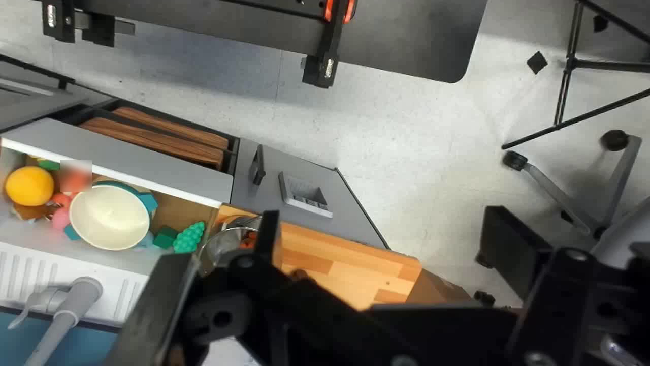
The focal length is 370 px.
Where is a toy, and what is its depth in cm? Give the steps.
Location: (30, 182)
Edge pixels: (29, 166), (29, 206)
Span in the image = 206 - 166 = 40 px
Actual span ≈ 6.6 cm
Depth = focal length · actual span / span in the image = 370 · 6.6 / 40 = 61.0 cm
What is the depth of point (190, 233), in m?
0.709
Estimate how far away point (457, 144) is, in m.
1.313
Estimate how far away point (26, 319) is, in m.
0.588
